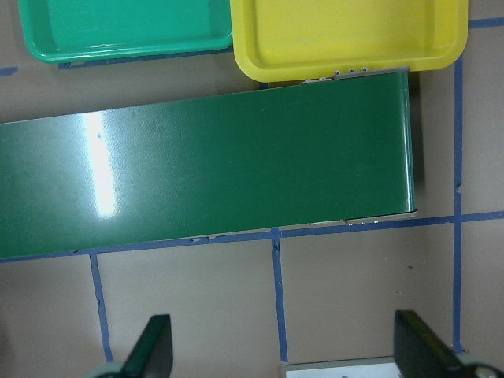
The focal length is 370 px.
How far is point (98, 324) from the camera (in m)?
0.512
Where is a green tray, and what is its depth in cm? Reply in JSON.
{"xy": [65, 31], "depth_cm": 44.1}
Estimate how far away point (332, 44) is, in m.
0.443
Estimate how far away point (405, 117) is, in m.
0.390
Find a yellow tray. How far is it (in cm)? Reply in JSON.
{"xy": [287, 39], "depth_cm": 44.2}
